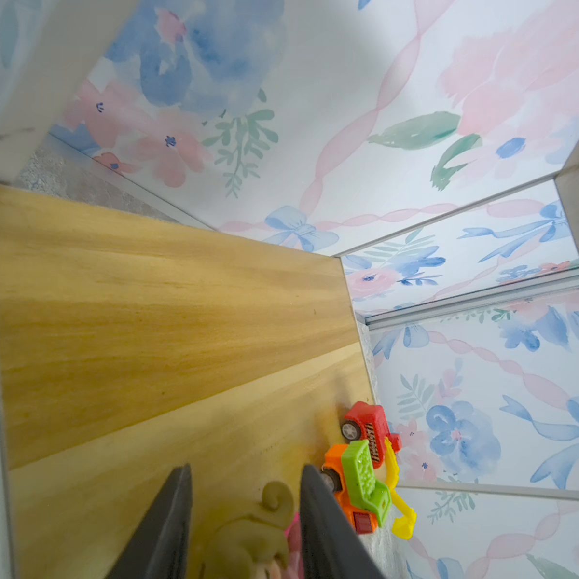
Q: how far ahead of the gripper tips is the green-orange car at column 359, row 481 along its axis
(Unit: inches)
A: 2.5
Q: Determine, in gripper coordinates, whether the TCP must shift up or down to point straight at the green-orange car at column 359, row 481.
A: down
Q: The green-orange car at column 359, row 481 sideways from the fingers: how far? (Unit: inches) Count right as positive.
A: +2.7
